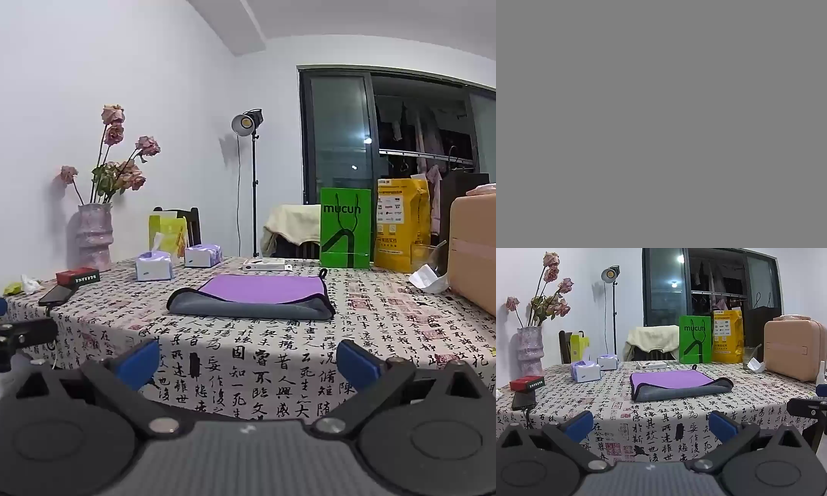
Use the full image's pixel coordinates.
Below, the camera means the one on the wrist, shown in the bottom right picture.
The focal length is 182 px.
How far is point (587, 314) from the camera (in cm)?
178.6
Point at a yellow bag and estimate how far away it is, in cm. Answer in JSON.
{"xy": [727, 336], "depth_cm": 96.0}
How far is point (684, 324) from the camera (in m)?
0.97
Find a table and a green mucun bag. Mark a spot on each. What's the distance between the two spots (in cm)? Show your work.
Table: at (761, 400), depth ≈ 41.5 cm
Green mucun bag: at (695, 339), depth ≈ 98.3 cm
Offset in the image plane ≈ 25.0 cm
Depth offset = 98.3 − 41.5 = 56.8 cm
Straight-line distance = √(offset in the image plane² + depth offset²) = √(25.0² + 56.8²) = 62.1 cm
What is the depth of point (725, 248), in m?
2.28
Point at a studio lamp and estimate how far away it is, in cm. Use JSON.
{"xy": [611, 273], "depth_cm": 188.6}
